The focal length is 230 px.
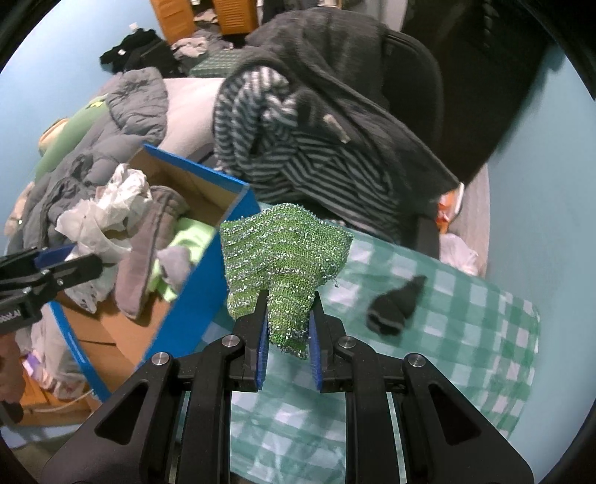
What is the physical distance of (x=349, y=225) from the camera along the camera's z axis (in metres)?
0.52

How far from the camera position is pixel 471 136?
623mm

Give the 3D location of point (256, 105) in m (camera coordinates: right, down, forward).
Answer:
(-0.059, -0.246, 0.363)

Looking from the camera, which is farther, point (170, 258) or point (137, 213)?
point (170, 258)

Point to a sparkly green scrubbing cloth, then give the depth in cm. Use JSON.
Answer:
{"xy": [283, 252], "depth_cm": 11.5}

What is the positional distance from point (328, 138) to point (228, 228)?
1.137 ft

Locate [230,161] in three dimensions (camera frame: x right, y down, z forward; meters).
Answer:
(-0.132, -0.184, 0.493)

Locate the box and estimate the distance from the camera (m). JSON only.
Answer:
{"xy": [208, 290], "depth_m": 0.238}

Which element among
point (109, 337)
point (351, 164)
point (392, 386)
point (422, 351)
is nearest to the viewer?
point (392, 386)

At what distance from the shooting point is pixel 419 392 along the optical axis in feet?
0.16

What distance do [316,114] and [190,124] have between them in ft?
2.41

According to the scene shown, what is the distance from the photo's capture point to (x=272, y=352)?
0.859ft

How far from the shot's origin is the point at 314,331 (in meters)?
0.09

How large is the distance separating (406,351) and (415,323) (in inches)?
1.53

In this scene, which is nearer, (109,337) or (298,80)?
(109,337)

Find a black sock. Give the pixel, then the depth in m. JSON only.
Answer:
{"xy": [395, 301], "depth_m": 0.239}

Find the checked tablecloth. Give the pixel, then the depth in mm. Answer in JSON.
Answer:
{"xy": [447, 335], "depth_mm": 239}

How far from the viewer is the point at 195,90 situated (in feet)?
3.22

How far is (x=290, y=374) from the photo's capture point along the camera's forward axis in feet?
0.82

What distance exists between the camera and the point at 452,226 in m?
0.92

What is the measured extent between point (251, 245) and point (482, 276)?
0.76m
